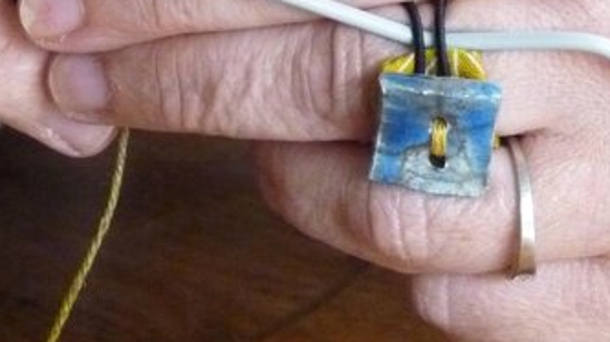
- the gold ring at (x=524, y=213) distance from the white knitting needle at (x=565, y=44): 2.5 centimetres
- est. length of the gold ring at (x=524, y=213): 1.9 centimetres
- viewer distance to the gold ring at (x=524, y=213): 31.6 centimetres
